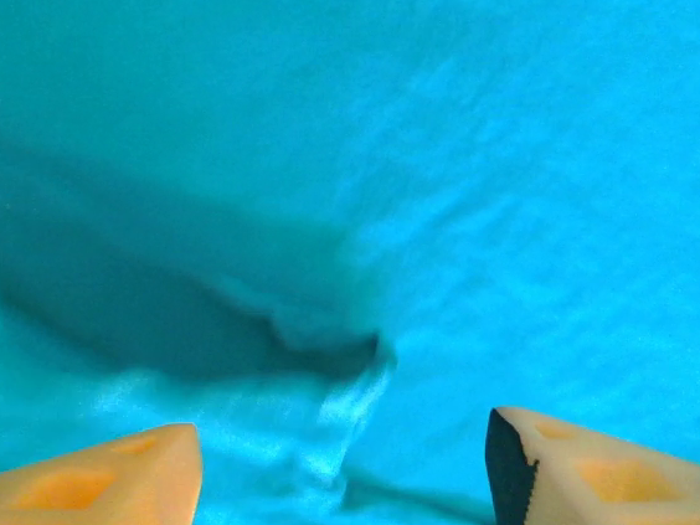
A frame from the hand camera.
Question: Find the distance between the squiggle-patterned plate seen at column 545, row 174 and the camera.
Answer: I can't tell, because I don't see any squiggle-patterned plate.

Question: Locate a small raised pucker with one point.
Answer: column 348, row 370

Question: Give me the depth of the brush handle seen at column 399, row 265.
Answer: This photo doesn't show any brush handle.

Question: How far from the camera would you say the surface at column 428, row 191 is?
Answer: The depth of the surface at column 428, row 191 is 16.8 centimetres.

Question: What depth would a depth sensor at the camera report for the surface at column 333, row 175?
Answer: By my estimate, the surface at column 333, row 175 is 15.4 centimetres from the camera.

